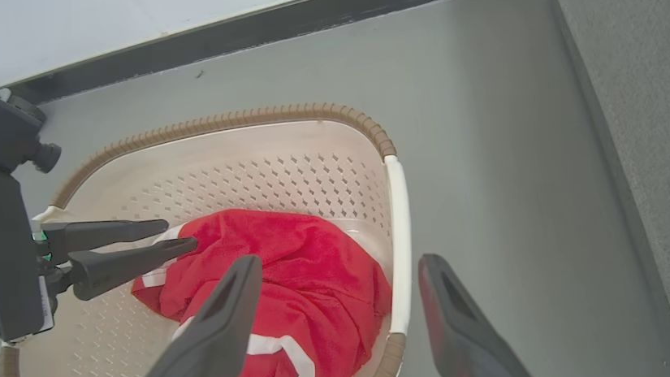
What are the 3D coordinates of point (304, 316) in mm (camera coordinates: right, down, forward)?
(-25, 105, 322)

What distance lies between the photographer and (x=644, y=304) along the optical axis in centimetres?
29.9

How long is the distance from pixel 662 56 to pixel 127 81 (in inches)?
27.18

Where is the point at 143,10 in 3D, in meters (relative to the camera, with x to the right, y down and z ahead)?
(-0.256, -0.235, 0.591)

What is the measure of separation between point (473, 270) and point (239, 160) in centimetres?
23.2

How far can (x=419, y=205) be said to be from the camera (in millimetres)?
410

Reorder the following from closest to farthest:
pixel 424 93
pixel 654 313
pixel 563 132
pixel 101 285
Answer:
pixel 101 285 < pixel 654 313 < pixel 563 132 < pixel 424 93

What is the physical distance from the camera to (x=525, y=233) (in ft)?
1.184

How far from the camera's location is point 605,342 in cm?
29.5

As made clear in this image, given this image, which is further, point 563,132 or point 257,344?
point 563,132

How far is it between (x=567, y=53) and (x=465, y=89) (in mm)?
112

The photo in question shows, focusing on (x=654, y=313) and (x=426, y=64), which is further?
(x=426, y=64)

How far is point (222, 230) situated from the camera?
15.14 inches

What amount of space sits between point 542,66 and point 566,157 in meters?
0.118

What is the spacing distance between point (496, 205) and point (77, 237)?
34.5 centimetres

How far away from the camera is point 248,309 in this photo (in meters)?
0.096

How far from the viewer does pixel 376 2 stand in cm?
55.4

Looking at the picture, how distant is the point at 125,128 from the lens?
626mm

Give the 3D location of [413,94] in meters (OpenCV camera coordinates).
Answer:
(0.092, -0.107, 0.485)

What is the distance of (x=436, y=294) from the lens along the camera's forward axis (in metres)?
0.093

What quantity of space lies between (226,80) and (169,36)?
10.6 cm

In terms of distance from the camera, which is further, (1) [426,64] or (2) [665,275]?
(1) [426,64]

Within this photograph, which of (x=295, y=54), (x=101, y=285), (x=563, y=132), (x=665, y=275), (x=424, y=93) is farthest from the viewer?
(x=295, y=54)
